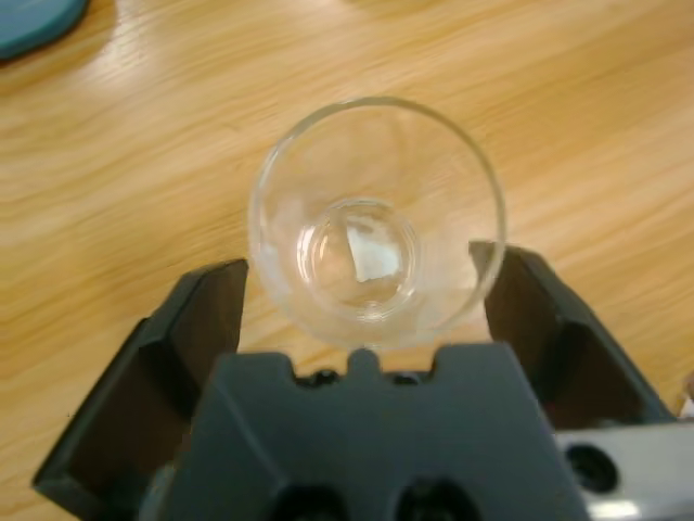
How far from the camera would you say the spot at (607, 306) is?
0.180 m
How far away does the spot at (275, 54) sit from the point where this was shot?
0.176 m
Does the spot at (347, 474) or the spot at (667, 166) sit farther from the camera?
The spot at (667, 166)
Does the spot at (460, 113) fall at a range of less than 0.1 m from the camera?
Nope
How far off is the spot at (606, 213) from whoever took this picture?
0.182 m
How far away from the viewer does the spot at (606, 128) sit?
0.185 m
